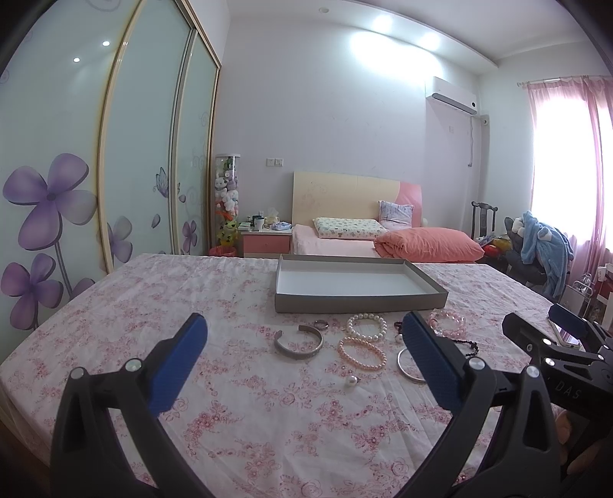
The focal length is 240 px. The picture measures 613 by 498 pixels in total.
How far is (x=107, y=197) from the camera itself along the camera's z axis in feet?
2.48

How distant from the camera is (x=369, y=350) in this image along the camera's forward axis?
0.29m

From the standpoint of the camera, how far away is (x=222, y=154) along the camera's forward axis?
2048 millimetres

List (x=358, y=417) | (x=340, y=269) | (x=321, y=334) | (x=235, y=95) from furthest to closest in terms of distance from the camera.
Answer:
1. (x=235, y=95)
2. (x=340, y=269)
3. (x=321, y=334)
4. (x=358, y=417)

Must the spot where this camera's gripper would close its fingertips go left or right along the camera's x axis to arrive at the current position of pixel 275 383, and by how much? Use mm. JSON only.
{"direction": "left", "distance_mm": 34}

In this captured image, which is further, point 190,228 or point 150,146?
point 190,228

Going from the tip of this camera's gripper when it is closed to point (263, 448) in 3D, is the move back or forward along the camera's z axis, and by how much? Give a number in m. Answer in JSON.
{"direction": "forward", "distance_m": 0.019}

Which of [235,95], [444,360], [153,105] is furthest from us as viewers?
[235,95]

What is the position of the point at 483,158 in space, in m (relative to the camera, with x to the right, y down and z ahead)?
(2.547, -1.318, 2.463)

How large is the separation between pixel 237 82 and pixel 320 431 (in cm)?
279.4

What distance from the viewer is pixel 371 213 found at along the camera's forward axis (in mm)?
2472

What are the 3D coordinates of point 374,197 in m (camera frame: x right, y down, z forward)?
(0.739, -0.565, 2.435)

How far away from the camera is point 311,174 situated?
2325mm

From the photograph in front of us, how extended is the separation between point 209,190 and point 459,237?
7.600 ft

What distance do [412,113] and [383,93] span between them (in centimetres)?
43.5

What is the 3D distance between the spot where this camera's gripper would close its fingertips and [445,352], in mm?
79

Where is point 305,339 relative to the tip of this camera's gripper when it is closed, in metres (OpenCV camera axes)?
(0.000, 0.091, 0.184)

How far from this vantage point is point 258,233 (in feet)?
6.97

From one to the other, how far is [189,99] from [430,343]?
2.08m

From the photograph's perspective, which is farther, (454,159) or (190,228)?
(454,159)

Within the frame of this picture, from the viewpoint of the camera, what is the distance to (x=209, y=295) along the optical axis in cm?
40.7

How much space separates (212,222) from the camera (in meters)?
2.40

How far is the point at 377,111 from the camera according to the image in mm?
2242

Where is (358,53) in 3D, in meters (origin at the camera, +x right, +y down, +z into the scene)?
(0.614, -2.311, 1.996)

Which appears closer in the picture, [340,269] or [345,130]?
[340,269]

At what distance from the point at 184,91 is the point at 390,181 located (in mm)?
2203

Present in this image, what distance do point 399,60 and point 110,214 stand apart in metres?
3.26
